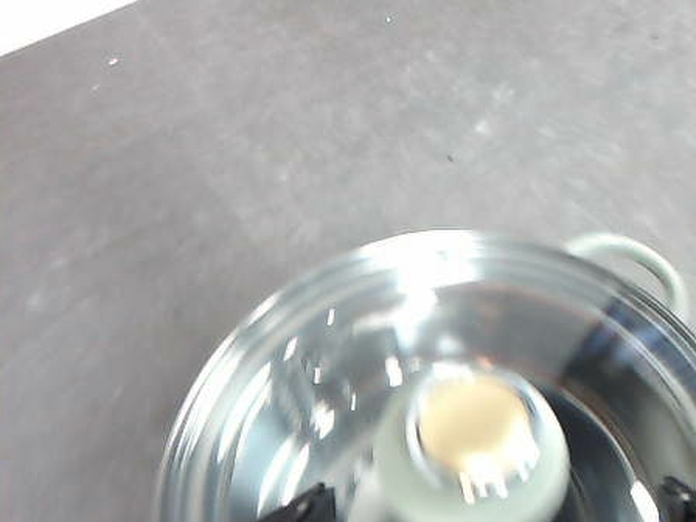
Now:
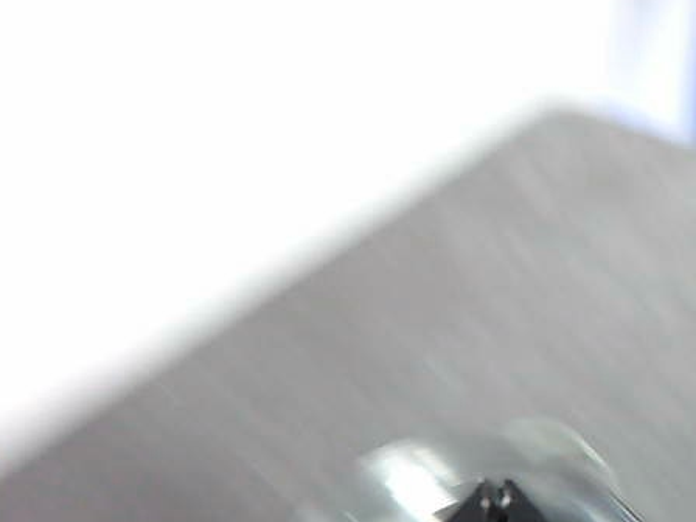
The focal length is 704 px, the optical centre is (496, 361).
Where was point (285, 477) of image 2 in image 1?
[265, 209]
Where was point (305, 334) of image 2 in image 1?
[313, 19]
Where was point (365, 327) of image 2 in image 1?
[394, 26]
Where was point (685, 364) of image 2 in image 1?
out of view
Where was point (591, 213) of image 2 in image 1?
out of view
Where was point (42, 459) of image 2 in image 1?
out of view
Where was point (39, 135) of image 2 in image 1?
out of view
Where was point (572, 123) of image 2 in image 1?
out of view
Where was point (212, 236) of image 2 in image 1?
out of view
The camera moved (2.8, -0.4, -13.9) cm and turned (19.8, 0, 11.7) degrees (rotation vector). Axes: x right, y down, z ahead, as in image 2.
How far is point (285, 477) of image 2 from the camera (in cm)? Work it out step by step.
Same point in image 1: (265, 209)
Lens distortion: small
Without the rotation = (265, 209) rotated by (-19.8, 0, -11.7) degrees = (265, 503)
Shift in y = 503 - 477 = 26 px
Pixels from centre = 503 - 361 = 142 px
Depth = (focal length * move down - pixels from centre * move ahead) / shift = (704 * (-0.4) - 142 * (-13.9)) / 26 = (-281.6 - (-1973.8)) / 26 = 1692.2 / 26 = 65.1 cm
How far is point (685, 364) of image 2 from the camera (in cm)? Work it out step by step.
Same point in image 1: out of view, so can't triangulate
Estimated depth ~ 72.4 cm
